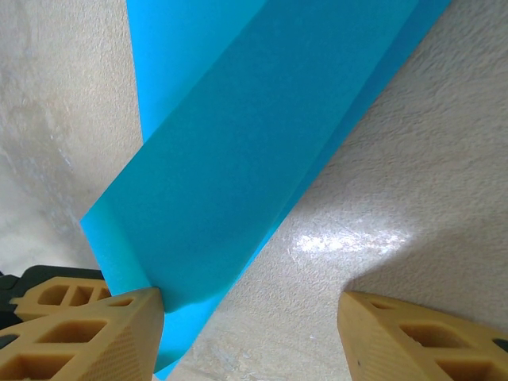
> State the distance between the gripper fingertips and the teal paper at 205,192.
(1) 5.8 cm
(2) 2.4 cm
(3) 9.0 cm
(4) 3.8 cm
(4)
